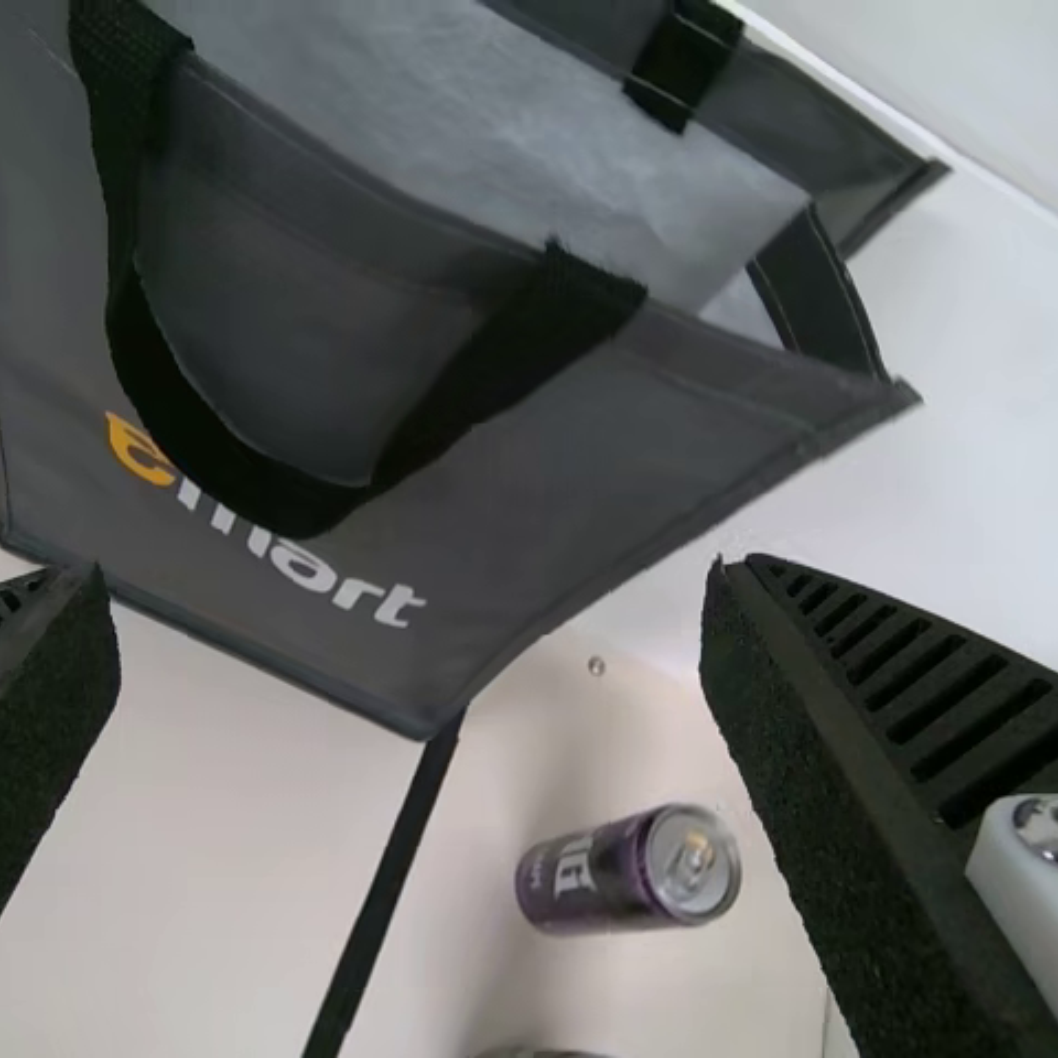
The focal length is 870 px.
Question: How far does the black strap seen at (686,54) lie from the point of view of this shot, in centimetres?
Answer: 27.9

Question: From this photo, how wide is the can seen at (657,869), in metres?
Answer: 0.056

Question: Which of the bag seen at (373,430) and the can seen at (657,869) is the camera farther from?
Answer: can

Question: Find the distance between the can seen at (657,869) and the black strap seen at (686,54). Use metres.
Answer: 0.345

